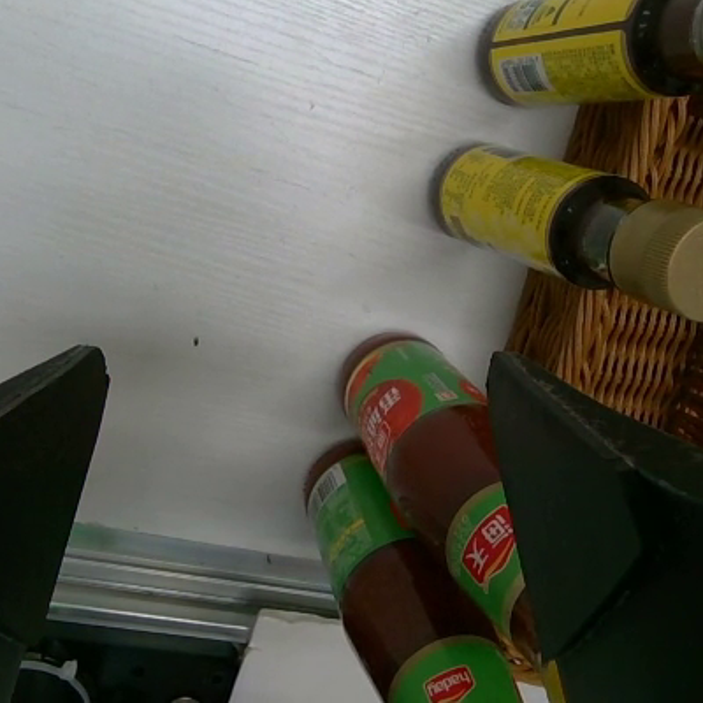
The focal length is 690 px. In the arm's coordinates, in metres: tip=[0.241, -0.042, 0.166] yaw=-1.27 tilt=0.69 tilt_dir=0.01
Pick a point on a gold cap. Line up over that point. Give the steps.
Gold cap: pixel (688, 259)
Going straight down, the gripper lands at: (223, 246)
Offset right in the image ≈ 0.100 m
Offset up in the image ≈ 0.018 m
Image right, in the arm's axes = (cos(yaw), sin(yaw)) = (cos(-1.27), sin(-1.27)) = (0.296, -0.955)
Image up, in the arm's axes = (-sin(yaw), cos(yaw)) = (0.955, 0.296)
Move = offset right × image right + offset up × image up = 0.100 × (0.296, -0.955) + 0.018 × (0.955, 0.296) = (0.047, -0.090) m
Goal = tip + move = (0.241, -0.042) + (0.047, -0.090) = (0.288, -0.132) m
Distance to move = √(0.047² + (-0.090)²) = 0.102 m
Lined up before moving (within 0.02 m)? 0.102 ≥ 0.02, so no
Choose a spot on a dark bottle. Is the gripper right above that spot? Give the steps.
Dark bottle: pixel (665, 34)
Going straight down, the gripper lands at: (223, 246)
Offset right in the image ≈ 0.116 m
Offset up in the image ≈ 0.076 m
Image right, in the arm's axes = (cos(yaw), sin(yaw)) = (cos(-1.27), sin(-1.27)) = (0.296, -0.955)
Image up, in the arm's axes = (-sin(yaw), cos(yaw)) = (0.955, 0.296)
Move = offset right × image right + offset up × image up = 0.116 × (0.296, -0.955) + 0.076 × (0.955, 0.296) = (0.107, -0.088) m
Goal = tip + move = (0.241, -0.042) + (0.107, -0.088) = (0.348, -0.130) m
Distance to move = √(0.107² + (-0.088)²) = 0.139 m
Lined up (within 0.02 m)? 0.139 ≥ 0.02, so no
